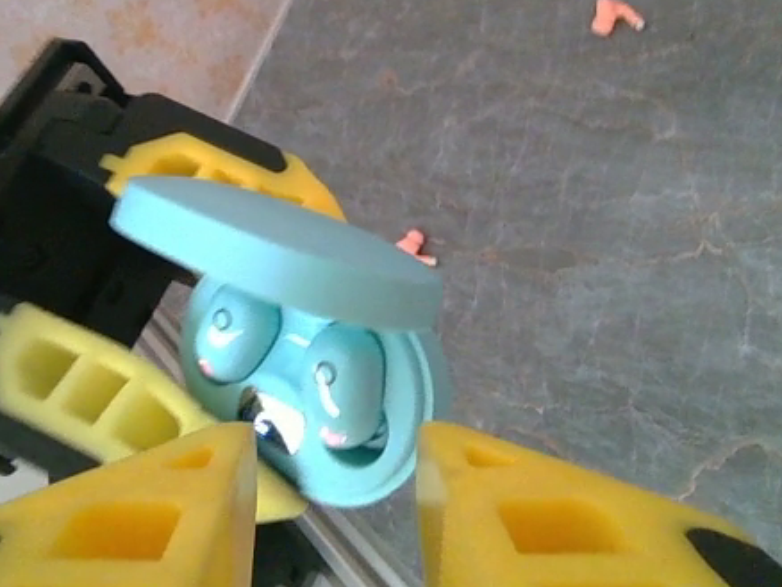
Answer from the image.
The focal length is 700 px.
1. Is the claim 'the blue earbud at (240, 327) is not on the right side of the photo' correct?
yes
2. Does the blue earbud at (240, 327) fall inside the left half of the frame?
yes
